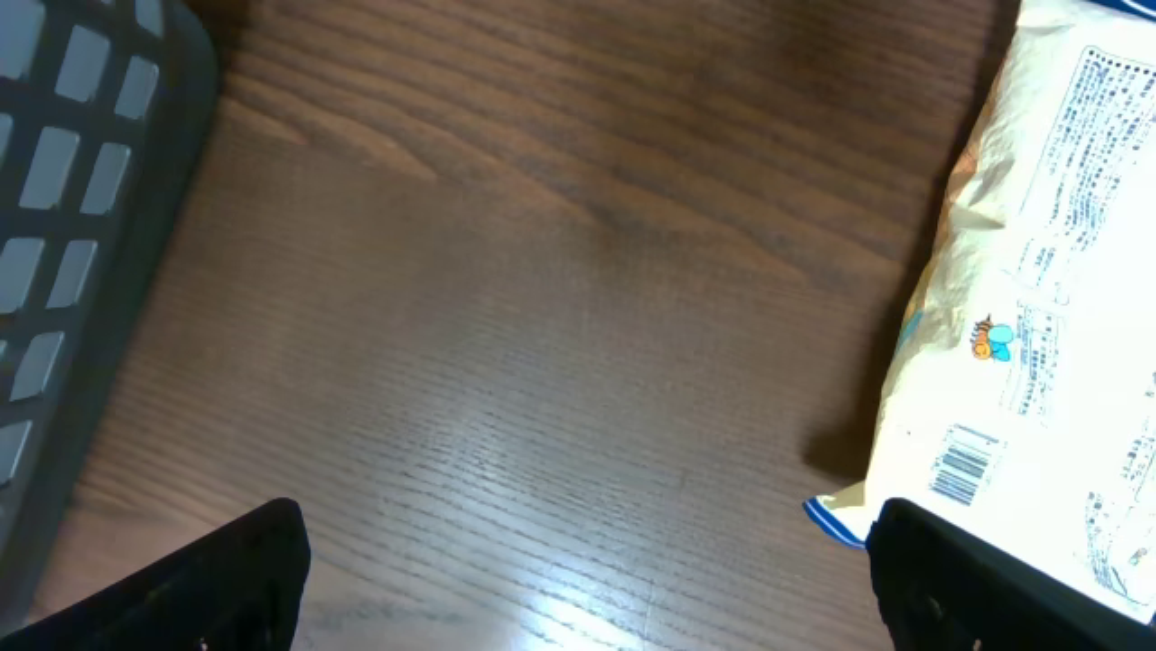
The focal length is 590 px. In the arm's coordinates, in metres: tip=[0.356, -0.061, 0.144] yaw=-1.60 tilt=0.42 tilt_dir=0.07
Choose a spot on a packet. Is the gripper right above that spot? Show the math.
Packet: at (1017, 424)
Spot straight below the gripper: (596, 394)
Offset right in the picture ≈ 0.141 m
Offset up in the picture ≈ 0.000 m
Picture right, in the arm's axes = (cos(yaw), sin(yaw)) = (cos(-1.60), sin(-1.60)) = (-0.029, -1.000)
Picture up, in the arm's axes = (-sin(yaw), cos(yaw)) = (1.000, -0.029)
Move = offset right × picture right + offset up × picture up = 0.141 × (-0.029, -1.000) + 0.000 × (1.000, -0.029) = (-0.004, -0.141) m
Goal = tip + move = (0.356, -0.061) + (-0.004, -0.141) = (0.352, -0.202) m
Distance to move = √((-0.004)² + (-0.141)²) = 0.141 m
Lined up (within 0.02 m)? 0.141 ≥ 0.02, so no
